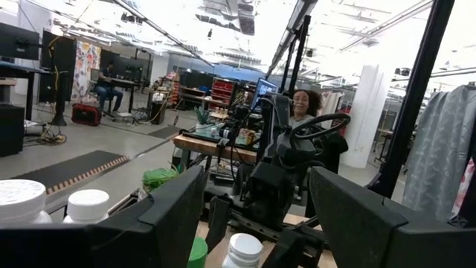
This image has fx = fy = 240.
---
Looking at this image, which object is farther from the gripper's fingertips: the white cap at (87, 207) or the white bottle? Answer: The white cap
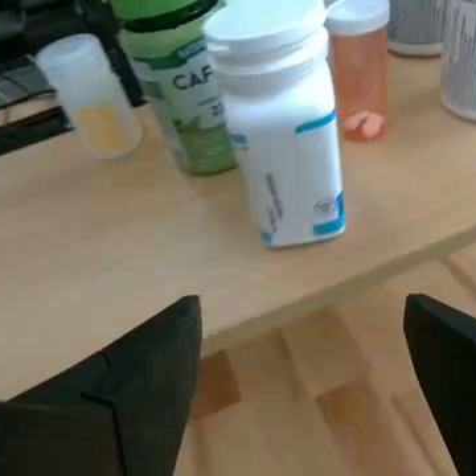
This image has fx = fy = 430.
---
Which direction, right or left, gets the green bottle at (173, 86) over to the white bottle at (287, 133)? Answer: Right
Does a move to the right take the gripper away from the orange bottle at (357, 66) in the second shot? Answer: No
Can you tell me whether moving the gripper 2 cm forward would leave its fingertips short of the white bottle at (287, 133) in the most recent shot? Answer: Yes
